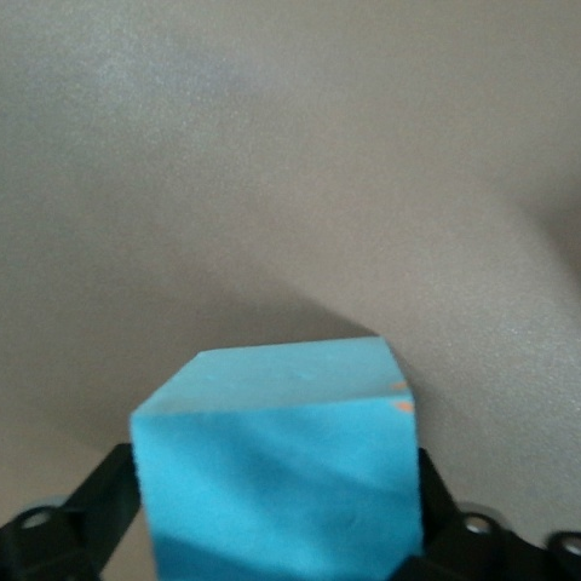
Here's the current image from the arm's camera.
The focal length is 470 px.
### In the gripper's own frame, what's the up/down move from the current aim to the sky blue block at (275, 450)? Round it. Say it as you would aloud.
Up four centimetres

